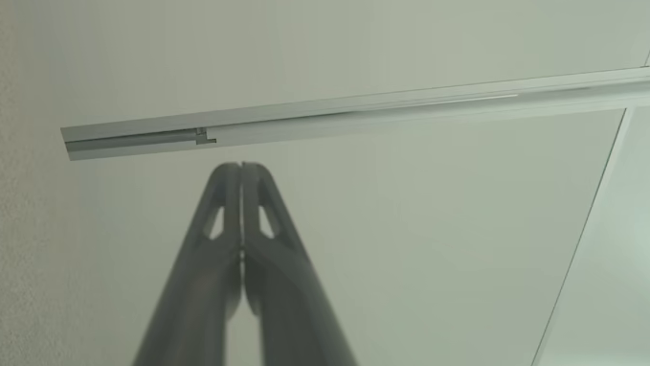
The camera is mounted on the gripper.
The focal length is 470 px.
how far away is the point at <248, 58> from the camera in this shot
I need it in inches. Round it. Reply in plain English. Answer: Roughly 22 inches from the viewpoint.
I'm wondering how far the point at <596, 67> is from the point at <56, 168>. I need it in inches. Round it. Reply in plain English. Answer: Roughly 26 inches.
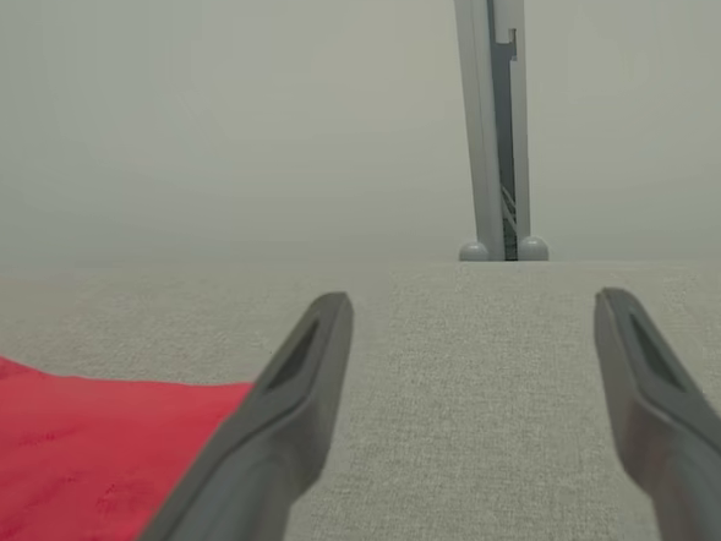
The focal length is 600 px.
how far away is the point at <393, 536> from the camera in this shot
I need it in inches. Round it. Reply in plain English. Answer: Roughly 10 inches from the viewpoint.
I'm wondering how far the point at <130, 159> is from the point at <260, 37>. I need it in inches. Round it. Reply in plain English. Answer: Roughly 10 inches.
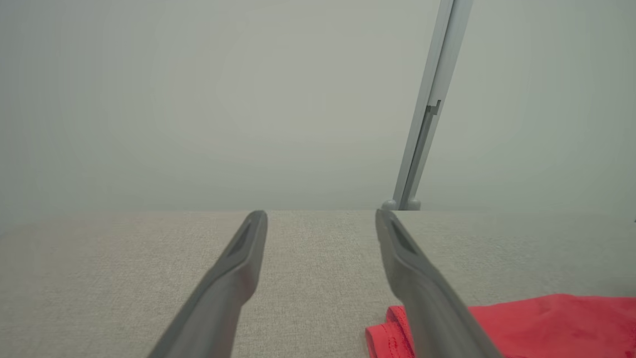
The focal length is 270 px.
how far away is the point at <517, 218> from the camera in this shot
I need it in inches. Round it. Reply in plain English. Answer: Roughly 17 inches from the viewpoint.
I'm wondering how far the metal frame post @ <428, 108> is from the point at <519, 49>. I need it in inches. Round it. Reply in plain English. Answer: Roughly 10 inches.
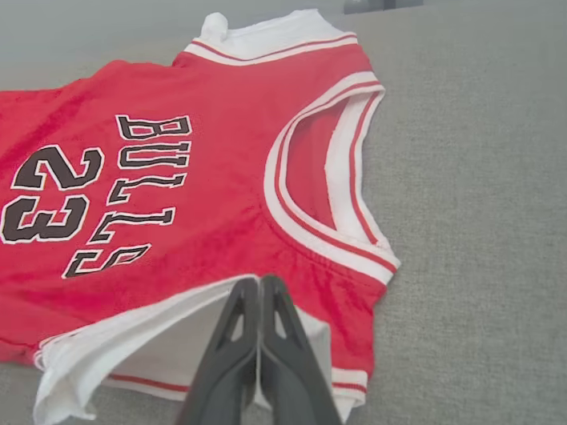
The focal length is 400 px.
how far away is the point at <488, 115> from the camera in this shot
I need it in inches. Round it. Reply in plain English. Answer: Roughly 11 inches from the viewpoint.
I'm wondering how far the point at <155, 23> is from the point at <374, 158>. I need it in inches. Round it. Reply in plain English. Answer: Roughly 25 inches.
